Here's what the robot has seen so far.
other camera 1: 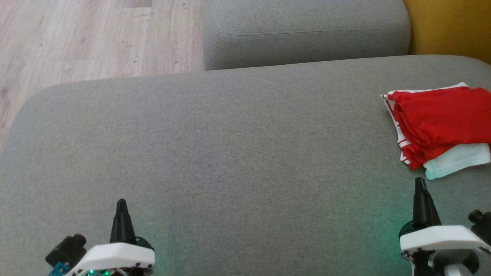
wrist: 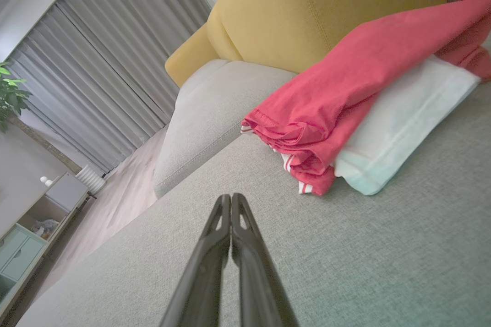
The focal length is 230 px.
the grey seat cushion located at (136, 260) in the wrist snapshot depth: 0.31 m
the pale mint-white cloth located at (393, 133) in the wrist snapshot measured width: 0.05 m
